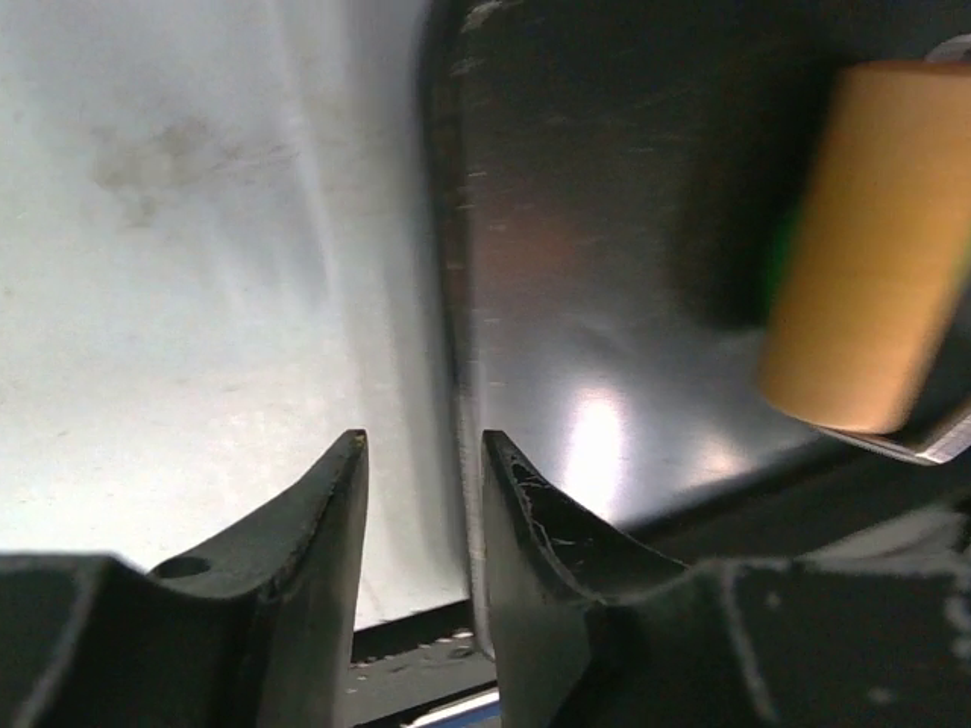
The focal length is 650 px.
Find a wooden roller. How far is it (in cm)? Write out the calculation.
Position in the image: (932, 122)
Edges: (799, 417), (956, 64)
Apparent size = √((956 - 799)² + (417 - 64)²) = 386 px
True size ≈ 9.6 cm
Distance = focal length · true size / apparent size = 650 · 9.6 / 386 = 16.2 cm
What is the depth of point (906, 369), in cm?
17.7
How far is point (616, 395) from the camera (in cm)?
21.4
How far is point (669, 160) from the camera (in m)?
0.174
